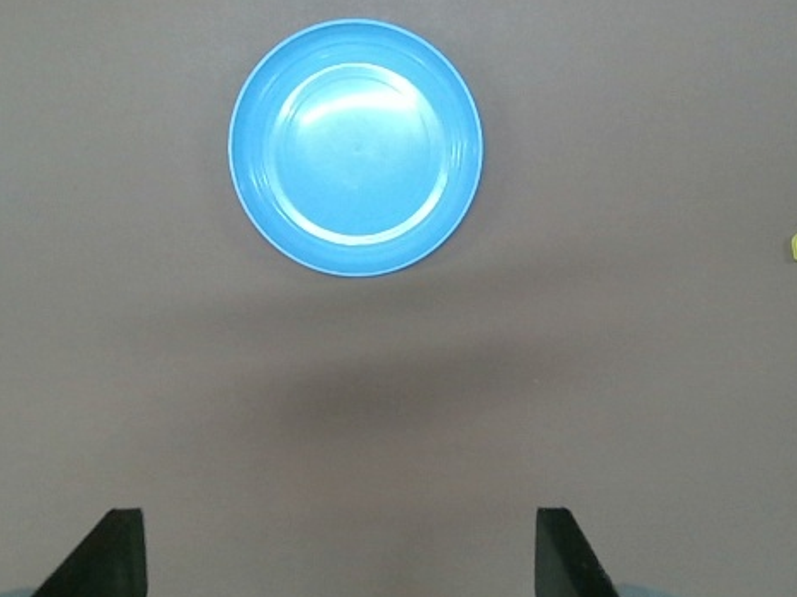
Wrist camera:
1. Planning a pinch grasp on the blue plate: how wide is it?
approximately 7.7 inches
